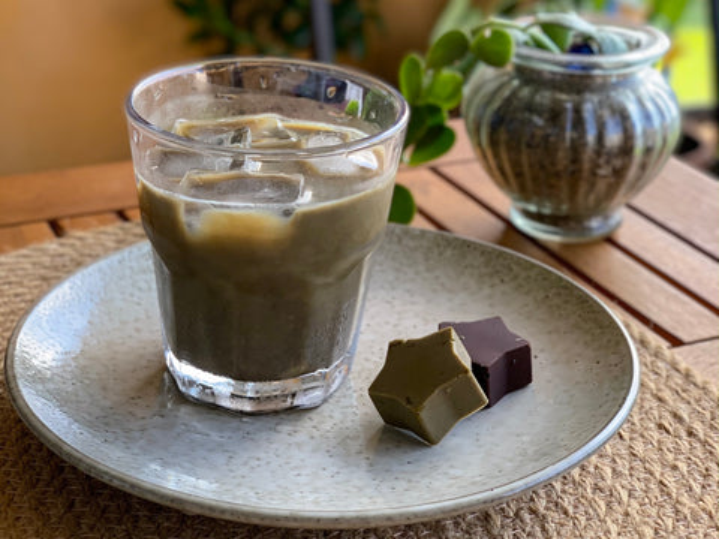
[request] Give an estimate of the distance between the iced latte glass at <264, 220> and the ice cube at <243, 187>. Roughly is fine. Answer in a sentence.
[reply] The Euclidean distance from the iced latte glass at <264, 220> to the ice cube at <243, 187> measures 11 mm.
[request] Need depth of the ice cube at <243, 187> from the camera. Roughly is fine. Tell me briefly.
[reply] The ice cube at <243, 187> sits 406 mm from the camera.
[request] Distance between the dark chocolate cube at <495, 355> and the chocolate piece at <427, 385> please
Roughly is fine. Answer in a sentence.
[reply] The distance separating the dark chocolate cube at <495, 355> and the chocolate piece at <427, 385> is roughly 28 mm.
